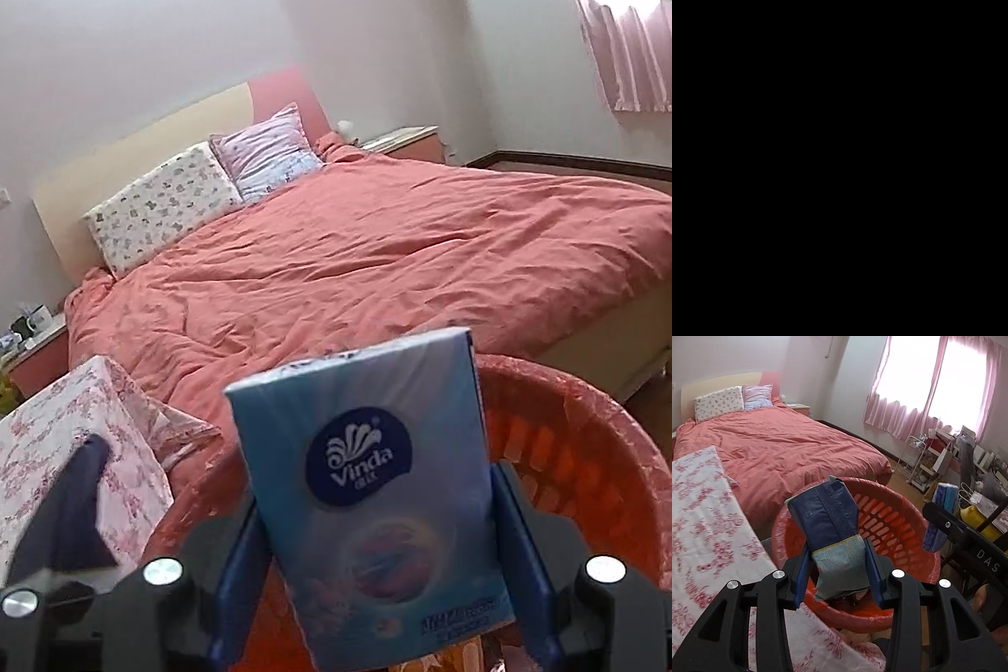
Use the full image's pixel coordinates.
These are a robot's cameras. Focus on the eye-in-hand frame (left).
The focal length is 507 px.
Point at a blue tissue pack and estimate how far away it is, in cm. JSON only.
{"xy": [365, 500], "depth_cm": 9.5}
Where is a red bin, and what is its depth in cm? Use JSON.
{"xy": [669, 525], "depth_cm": 16.8}
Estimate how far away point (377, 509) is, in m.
0.096
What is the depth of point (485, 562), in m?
0.101
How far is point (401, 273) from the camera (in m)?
1.034
